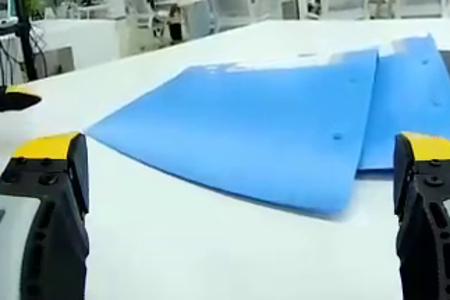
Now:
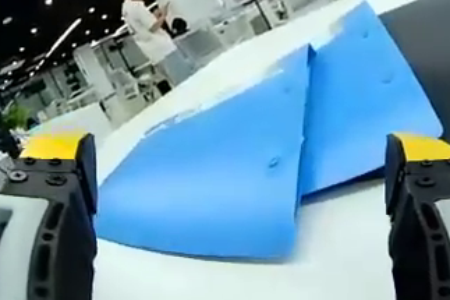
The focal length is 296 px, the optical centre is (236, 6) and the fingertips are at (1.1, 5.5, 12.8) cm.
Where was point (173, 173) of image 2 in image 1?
[220, 116]
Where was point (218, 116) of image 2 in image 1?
[277, 79]
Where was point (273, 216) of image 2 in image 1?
[332, 180]
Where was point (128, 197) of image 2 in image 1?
[161, 123]
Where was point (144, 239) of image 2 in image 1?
[177, 167]
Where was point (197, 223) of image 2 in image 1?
[247, 168]
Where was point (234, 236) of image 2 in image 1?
[286, 186]
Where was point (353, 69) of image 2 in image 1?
[411, 85]
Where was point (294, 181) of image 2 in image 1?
[356, 157]
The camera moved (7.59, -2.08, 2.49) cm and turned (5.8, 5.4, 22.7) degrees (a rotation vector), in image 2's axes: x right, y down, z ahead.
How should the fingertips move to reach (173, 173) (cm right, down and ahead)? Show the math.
Match in image 1: (220, 116)
Lens distortion: too large to triangulate
Estimated depth ≈ 26.7 cm
Right of the camera ≈ -6.6 cm
Down from the camera ≈ 17.4 cm
From the fingertips = (right, down, depth) - fingertips = (-6.6, 17.4, 26.7) - (1.1, 5.5, 12.8) = (-7.7, 11.9, 13.9) cm
Would the fingertips close on that exact spot? no
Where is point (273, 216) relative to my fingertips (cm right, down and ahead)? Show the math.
Match in image 1: (332, 180)
Lens distortion: too large to triangulate
Estimated depth ≈ 14.9 cm
Right of the camera ≈ 2.3 cm
Down from the camera ≈ 13.1 cm
From the fingertips = (right, down, depth) - fingertips = (2.3, 13.1, 14.9) - (1.1, 5.5, 12.8) = (1.2, 7.6, 2.1) cm
Would the fingertips close on that exact spot? no
